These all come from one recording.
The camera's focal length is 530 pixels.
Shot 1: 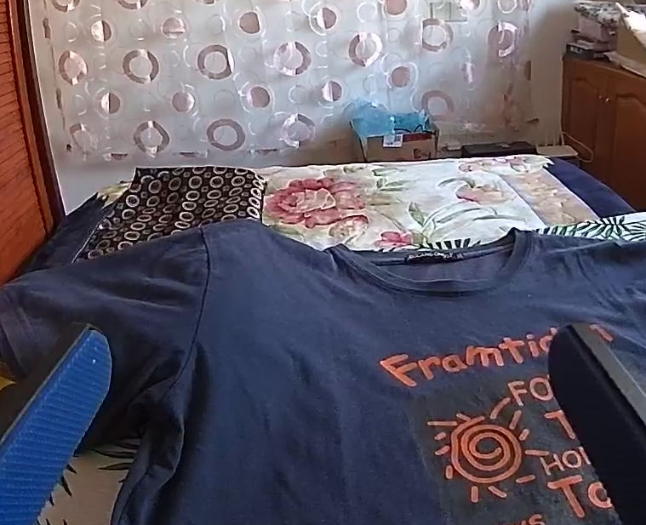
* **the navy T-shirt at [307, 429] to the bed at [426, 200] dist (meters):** 1.1
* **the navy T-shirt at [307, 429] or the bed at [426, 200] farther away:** bed
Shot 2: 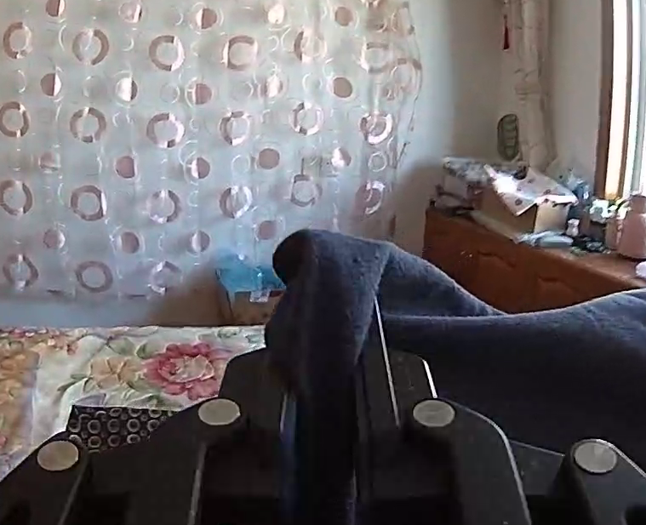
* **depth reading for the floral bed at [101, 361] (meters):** 1.3
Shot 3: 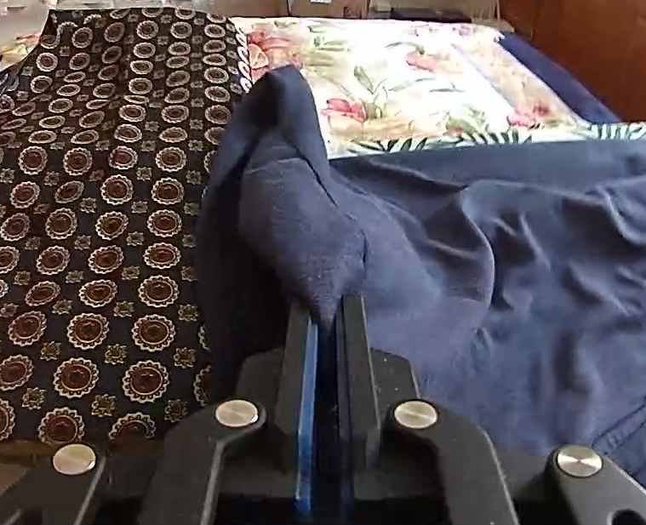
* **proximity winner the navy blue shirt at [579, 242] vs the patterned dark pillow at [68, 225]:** patterned dark pillow
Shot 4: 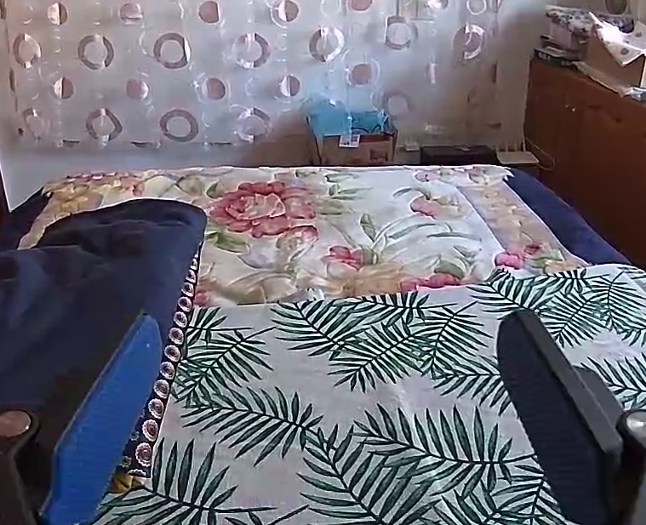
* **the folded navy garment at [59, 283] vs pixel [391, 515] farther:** folded navy garment at [59, 283]
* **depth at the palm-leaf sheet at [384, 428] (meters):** 0.4
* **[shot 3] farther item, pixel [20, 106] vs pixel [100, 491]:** pixel [20, 106]
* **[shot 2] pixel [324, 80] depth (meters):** 2.1
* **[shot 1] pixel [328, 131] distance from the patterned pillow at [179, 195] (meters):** 1.7
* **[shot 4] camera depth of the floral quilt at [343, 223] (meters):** 1.2
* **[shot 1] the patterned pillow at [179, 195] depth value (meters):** 0.5
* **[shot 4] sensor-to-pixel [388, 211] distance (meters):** 1.3
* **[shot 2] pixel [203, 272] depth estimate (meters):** 2.2
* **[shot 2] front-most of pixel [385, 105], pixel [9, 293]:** pixel [9, 293]
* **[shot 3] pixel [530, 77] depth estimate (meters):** 1.1
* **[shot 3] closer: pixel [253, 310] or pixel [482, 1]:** pixel [253, 310]
